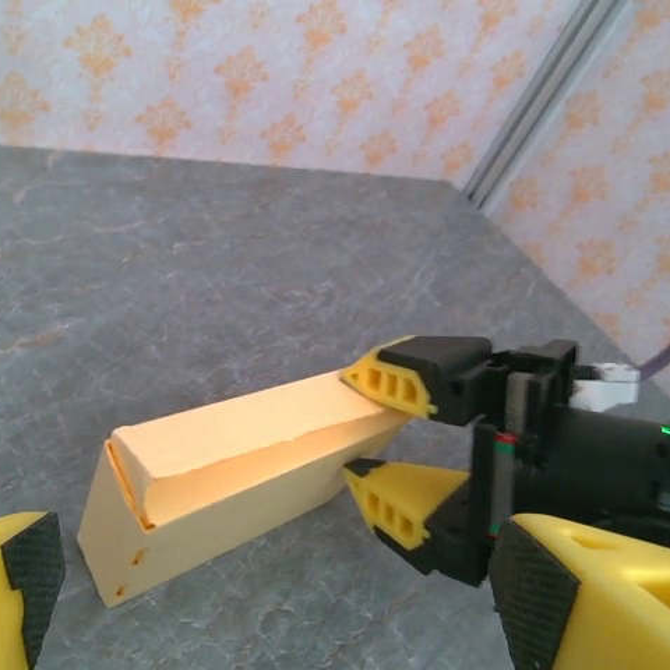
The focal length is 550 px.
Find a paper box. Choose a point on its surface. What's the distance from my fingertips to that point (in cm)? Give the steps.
Where the fingertips would meet: pixel (280, 539), depth ≈ 9.4 cm
Paper box: pixel (214, 482), depth ≈ 21.9 cm
Ahead = object depth - fingertip depth = 21.9 - 9.4 = 12.5 cm
Right of the fingertips ≈ -2.5 cm
Down from the fingertips ≈ 2.4 cm
Straight-line distance = sqrt(ahead^2 + right^2 + down^2) = sqrt(12.5^2 + (-2.5)^2 + 2.4^2) = 13.0 cm
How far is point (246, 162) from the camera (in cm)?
64.3
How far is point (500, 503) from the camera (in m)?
0.207
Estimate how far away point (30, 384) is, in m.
0.341
